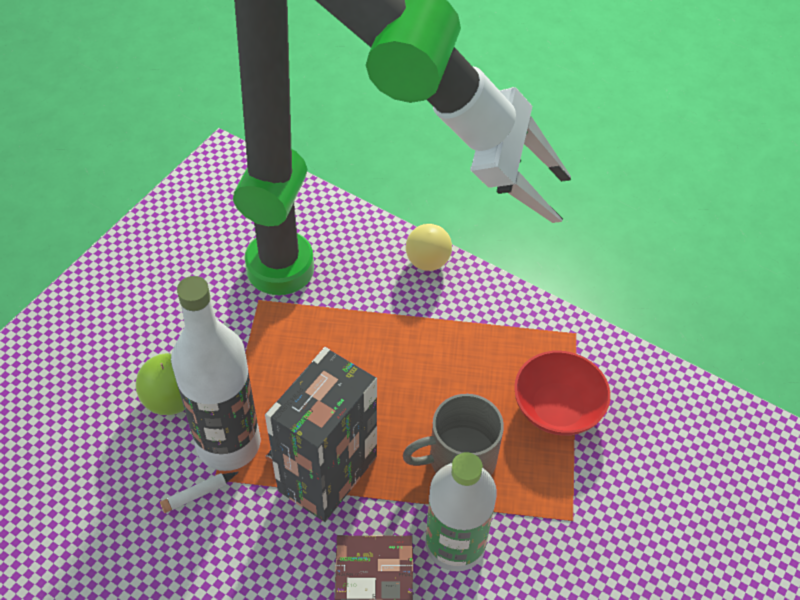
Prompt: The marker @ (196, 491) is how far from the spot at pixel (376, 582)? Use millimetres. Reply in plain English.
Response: I'd say 233 mm.

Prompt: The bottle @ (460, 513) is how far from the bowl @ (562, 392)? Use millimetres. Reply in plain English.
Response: I'd say 294 mm.

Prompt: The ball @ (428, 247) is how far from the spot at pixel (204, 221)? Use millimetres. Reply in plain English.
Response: I'd say 323 mm.

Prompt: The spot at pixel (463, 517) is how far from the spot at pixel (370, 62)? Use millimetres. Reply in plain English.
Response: I'd say 454 mm.

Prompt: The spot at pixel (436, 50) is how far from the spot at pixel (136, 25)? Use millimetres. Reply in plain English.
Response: I'd say 2377 mm.

